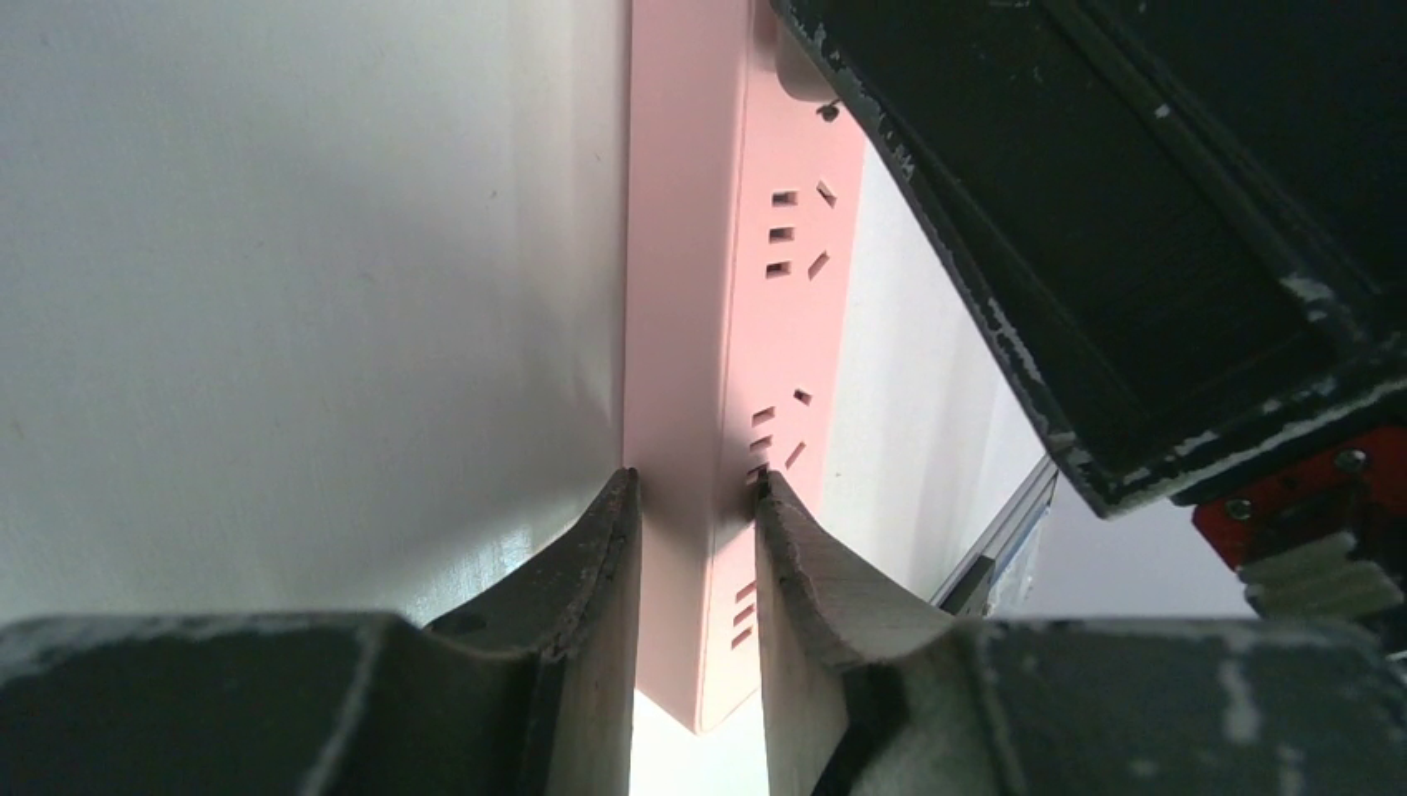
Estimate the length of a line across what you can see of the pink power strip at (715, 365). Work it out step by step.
Real span ≈ 4.6 cm
Endpoints: (625, 363), (834, 368)
Span in the image = √((834 - 625)² + (368 - 363)²) = 209 px
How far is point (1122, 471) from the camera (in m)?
0.078
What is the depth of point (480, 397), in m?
0.121
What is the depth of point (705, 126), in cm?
11.7
